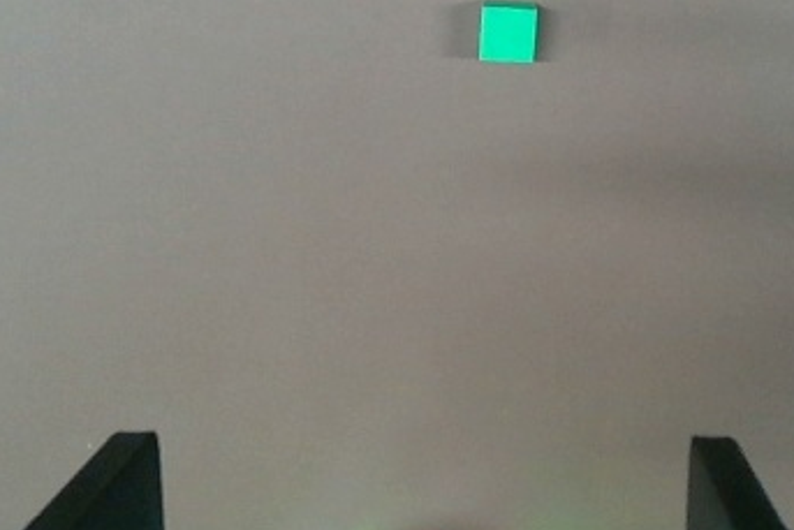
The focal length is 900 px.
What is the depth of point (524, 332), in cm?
66.1
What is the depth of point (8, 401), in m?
0.69
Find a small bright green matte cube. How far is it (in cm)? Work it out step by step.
Pixel: (510, 24)
Edge pixels: (508, 3), (508, 61)
Size in the image = 61 - 3 = 58 px
Real size: about 3.6 cm
Distance = focal length * real size / size in the image = 900 * 3.6 / 58 = 55.9 cm
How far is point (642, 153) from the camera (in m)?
0.62
